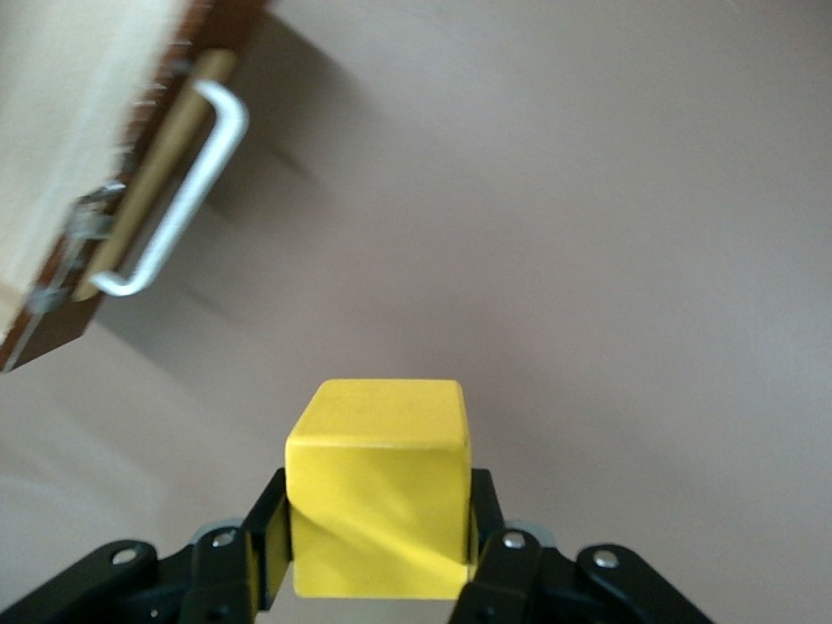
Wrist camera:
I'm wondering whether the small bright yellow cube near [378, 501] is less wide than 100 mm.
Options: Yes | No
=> Yes
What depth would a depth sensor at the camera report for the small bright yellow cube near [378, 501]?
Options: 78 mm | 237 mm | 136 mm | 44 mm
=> 136 mm
